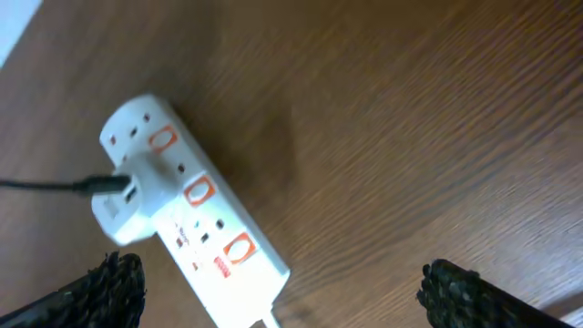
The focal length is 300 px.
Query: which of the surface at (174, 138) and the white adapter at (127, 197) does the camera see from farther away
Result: The surface at (174, 138)
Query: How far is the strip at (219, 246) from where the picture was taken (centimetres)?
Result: About 21.9 centimetres
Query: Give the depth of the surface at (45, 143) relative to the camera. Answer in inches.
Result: About 12.9 inches
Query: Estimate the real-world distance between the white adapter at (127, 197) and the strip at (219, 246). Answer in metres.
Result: About 0.073 metres
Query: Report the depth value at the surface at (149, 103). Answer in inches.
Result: About 9.7 inches
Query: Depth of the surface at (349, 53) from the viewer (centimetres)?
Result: About 21.6 centimetres
